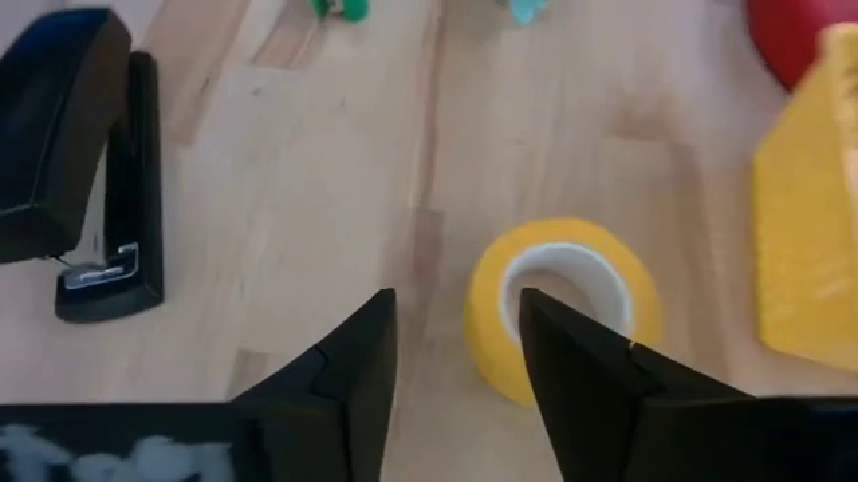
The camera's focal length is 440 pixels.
- Without touching the camera, which way should the yellow tape roll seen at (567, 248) be moved sideways so that it's centred horizontally in the frame?
= left
- Given the location of the yellow bin seen at (806, 185), what camera-frame translation (left/right, up/down, forward/back) would bring the stapler seen at (78, 86) to it? Give it in millimetres. Roughly is fine.
= right 240, down 32, forward 5
- Which vertical direction in the image is the stapler from the yellow tape roll? Answer up or down.
= up
